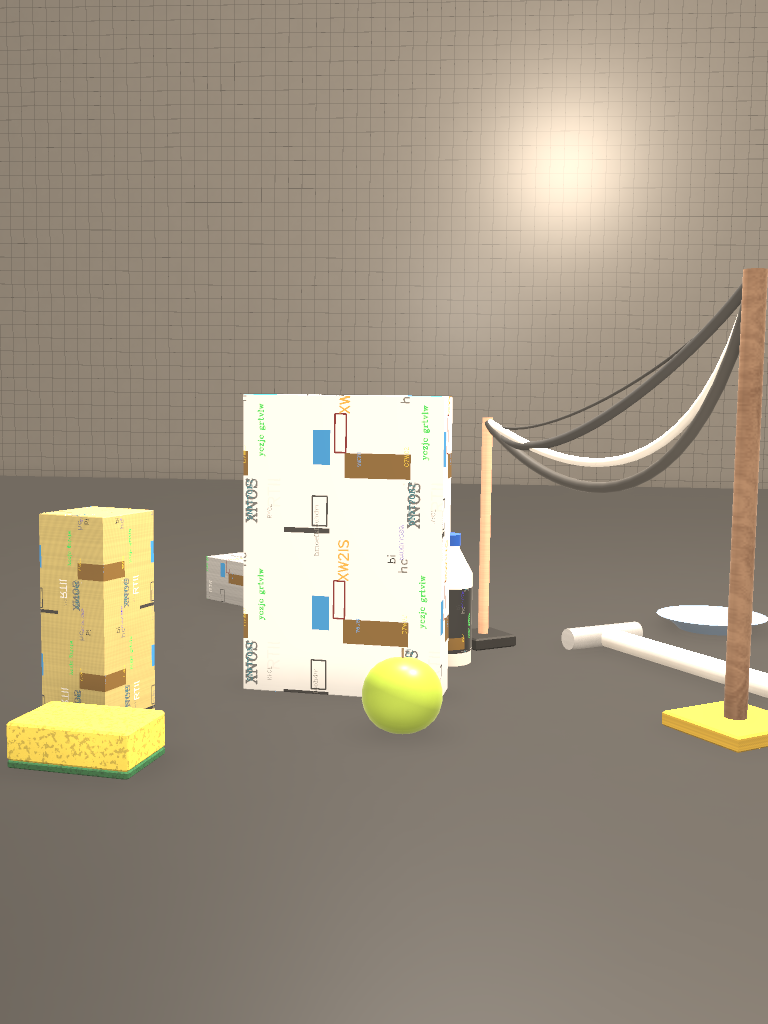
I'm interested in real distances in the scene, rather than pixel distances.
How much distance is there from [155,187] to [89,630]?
353.0 centimetres

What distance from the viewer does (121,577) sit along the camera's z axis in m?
0.989

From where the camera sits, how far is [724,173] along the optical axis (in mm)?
4031

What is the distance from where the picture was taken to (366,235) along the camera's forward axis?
4.146 m

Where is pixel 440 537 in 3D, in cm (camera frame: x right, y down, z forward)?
(5.7, 2.6, 111.8)

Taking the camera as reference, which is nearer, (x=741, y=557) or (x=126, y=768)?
(x=126, y=768)

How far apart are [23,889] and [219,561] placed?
100.2 cm

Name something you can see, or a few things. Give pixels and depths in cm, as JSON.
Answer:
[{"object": "box", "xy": [97, 606], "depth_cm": 97.1}, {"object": "hammer", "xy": [656, 652], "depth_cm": 130.4}]

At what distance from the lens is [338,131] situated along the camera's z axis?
162.06 inches

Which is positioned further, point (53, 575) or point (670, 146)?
point (670, 146)

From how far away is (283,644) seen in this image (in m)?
1.164

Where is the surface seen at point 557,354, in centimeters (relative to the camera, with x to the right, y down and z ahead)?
(65.2, -59.2, 413.8)

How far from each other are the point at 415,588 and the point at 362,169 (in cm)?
329.1

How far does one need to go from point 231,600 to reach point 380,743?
711mm

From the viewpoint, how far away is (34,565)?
6.655 ft

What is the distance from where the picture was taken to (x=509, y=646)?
1.398 m

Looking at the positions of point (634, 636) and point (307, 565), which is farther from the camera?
point (634, 636)

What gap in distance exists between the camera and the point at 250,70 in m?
4.118
